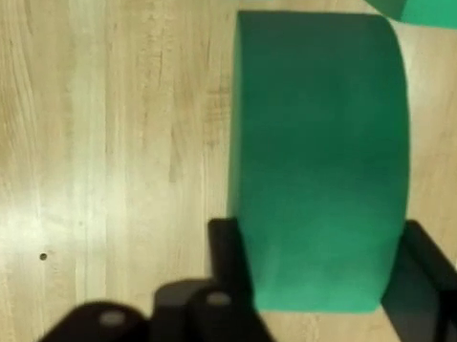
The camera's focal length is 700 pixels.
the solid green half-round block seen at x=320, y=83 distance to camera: 16 centimetres
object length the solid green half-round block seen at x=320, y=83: 7 centimetres
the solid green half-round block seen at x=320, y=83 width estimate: 4 centimetres
